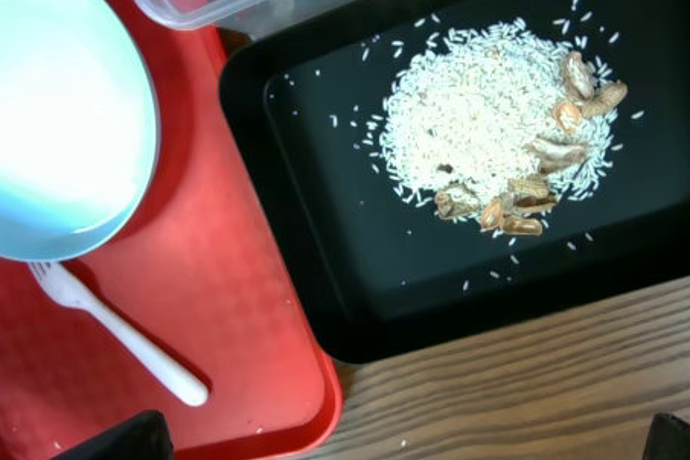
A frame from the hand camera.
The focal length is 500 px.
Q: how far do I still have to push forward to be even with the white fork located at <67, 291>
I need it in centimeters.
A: 21.9 cm
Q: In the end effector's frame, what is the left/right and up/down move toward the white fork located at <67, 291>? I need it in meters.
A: left 0.231 m and down 0.090 m
